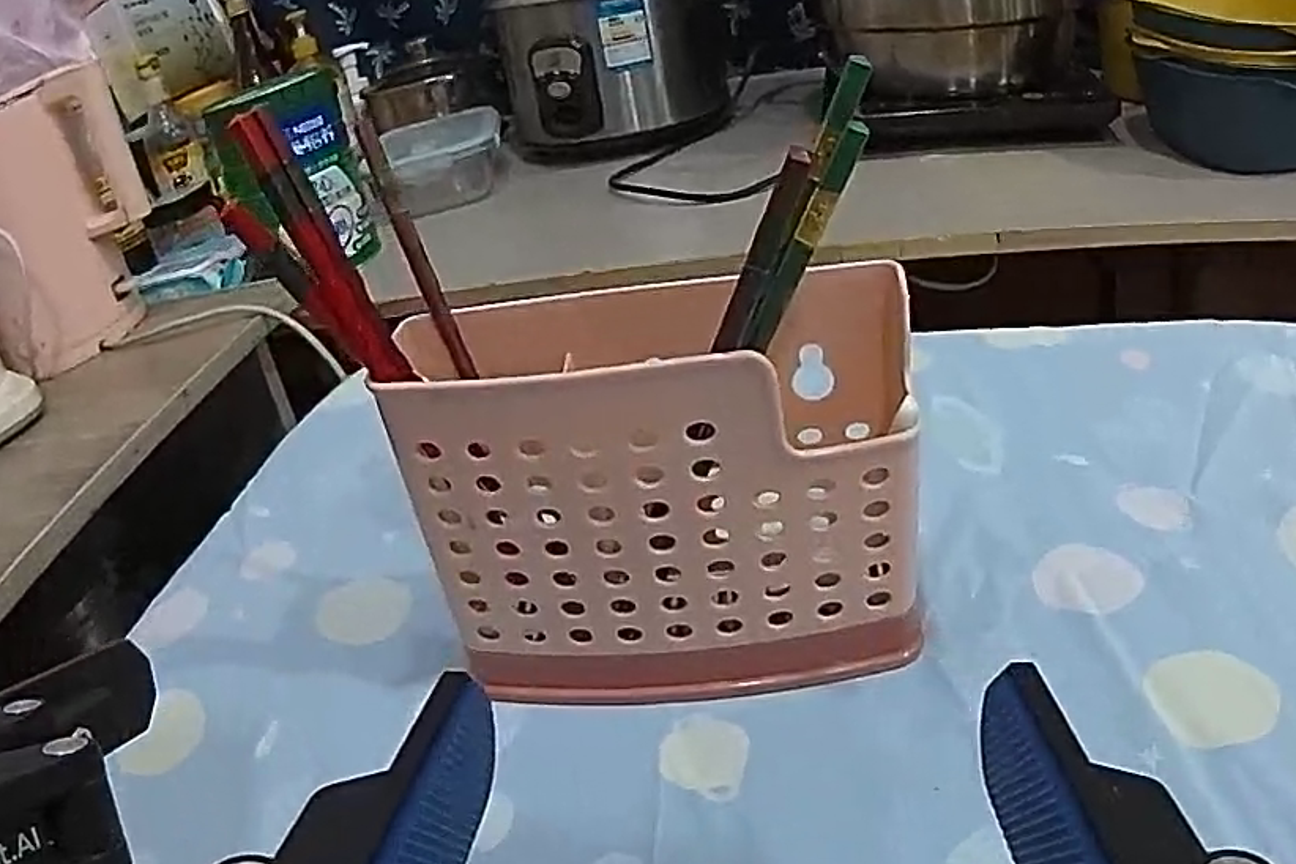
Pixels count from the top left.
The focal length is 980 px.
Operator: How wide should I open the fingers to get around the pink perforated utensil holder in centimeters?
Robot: 17.7 cm
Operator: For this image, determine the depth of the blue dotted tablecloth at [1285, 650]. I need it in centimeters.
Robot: 34.0 cm
